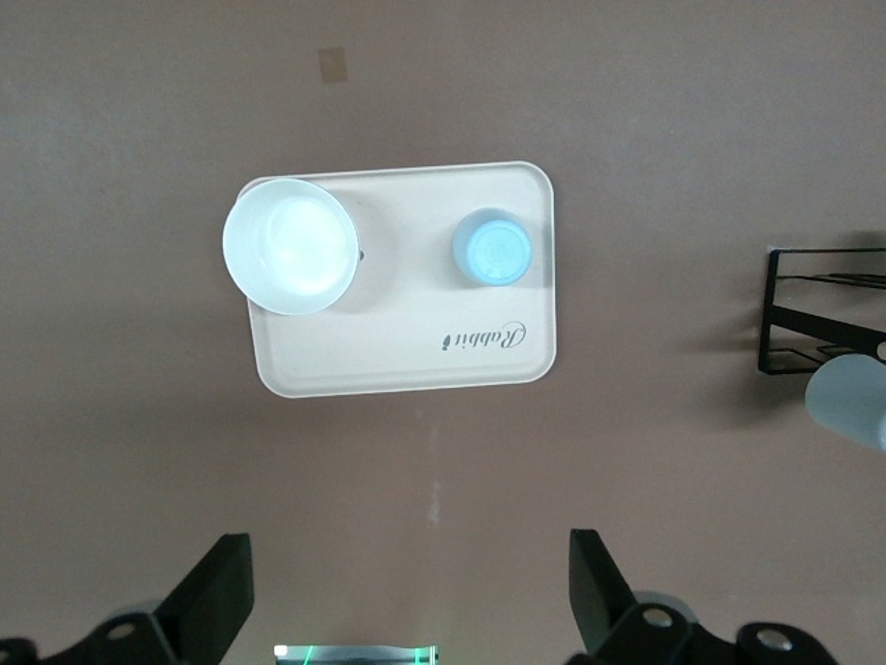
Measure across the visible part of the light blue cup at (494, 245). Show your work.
True size: about 6.3 cm
Opposite edges: (465, 275), (518, 222)
Size in the image = sqrt((518 - 465)^2 + (275 - 222)^2) = 75 px
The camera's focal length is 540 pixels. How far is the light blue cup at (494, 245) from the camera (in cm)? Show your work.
Distance from the camera = focal length * true size / size in the image = 540 * 6.3 / 75 = 45.4 cm
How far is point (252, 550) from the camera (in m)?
0.603
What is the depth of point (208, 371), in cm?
55.5
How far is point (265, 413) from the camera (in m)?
0.567
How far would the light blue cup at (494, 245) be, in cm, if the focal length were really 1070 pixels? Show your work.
Distance from the camera = focal length * true size / size in the image = 1070 * 6.3 / 75 = 89.9 cm
